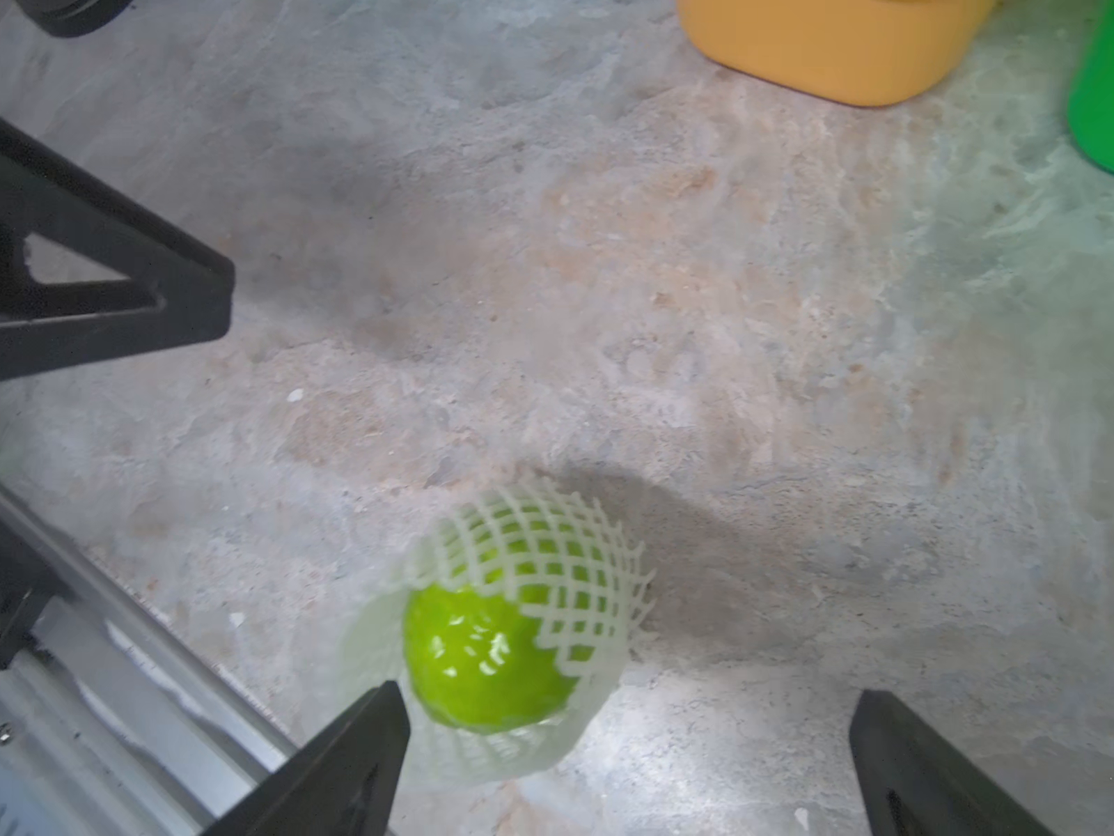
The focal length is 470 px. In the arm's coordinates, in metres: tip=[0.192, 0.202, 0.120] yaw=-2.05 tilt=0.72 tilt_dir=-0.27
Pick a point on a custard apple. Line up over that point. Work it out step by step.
Custard apple: pixel (484, 666)
Where the gripper would land: (674, 633)
Error right in the image ≈ -0.051 m
Error up in the image ≈ 0.000 m
Image right, in the arm's axes = (cos(yaw), sin(yaw)) = (cos(-2.05), sin(-2.05)) = (-0.461, -0.887)
Image up, in the arm's axes = (-sin(yaw), cos(yaw)) = (0.887, -0.461)
Move = error right * image right + error up * image up = -0.051 * (-0.461, -0.887) + 0.000 * (0.887, -0.461) = (0.024, 0.045) m
Goal = tip + move = (0.192, 0.202) + (0.024, 0.045) = (0.216, 0.247) m
Distance to move = sqrt(0.024^2 + 0.045^2) = 0.051 m
Already lined up (within 0.02 m)? 0.051 >= 0.02, so no
